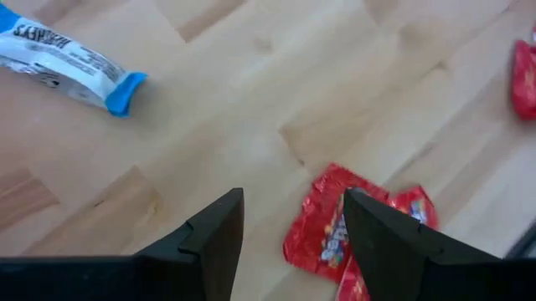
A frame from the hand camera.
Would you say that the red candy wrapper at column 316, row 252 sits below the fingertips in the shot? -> yep
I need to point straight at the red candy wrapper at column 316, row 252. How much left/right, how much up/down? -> right by 2.5 cm, down by 8.6 cm
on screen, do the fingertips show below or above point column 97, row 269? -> above
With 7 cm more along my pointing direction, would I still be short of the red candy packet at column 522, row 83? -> yep
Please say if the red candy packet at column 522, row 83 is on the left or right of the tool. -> right
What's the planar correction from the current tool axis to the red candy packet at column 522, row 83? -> right by 21.9 cm, up by 3.2 cm
